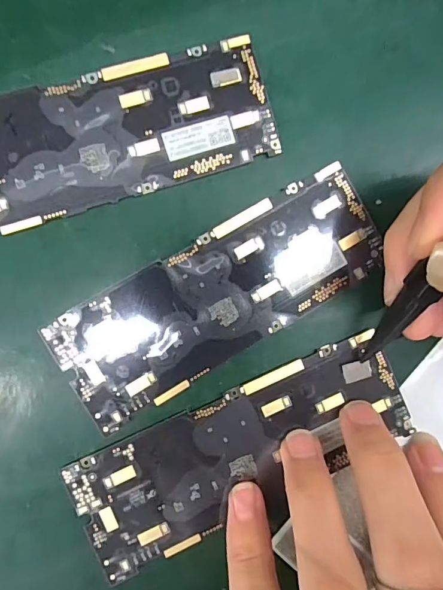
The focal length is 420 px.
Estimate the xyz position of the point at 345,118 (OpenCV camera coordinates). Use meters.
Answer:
(0.049, -0.070, 0.168)

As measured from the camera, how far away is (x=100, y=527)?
5.86 inches

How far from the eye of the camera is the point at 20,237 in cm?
14.8

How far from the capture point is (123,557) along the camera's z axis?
15.0 centimetres

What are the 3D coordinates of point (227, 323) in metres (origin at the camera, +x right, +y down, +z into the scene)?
(0.002, 0.010, 0.155)

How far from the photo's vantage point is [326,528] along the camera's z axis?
0.415 feet

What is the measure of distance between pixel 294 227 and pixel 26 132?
100 millimetres

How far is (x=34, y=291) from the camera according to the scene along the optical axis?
5.92 inches

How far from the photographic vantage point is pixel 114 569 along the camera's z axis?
0.490ft

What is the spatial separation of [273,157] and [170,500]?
0.132m

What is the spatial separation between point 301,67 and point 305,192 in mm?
49

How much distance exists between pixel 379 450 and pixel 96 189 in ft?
0.427

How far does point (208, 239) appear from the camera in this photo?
15.6 centimetres

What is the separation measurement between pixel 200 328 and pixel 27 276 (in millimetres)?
64

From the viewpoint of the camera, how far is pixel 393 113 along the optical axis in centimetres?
17.0

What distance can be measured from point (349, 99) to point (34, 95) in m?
0.118

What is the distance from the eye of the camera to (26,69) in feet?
0.484

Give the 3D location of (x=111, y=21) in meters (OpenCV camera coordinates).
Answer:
(-0.039, -0.097, 0.150)
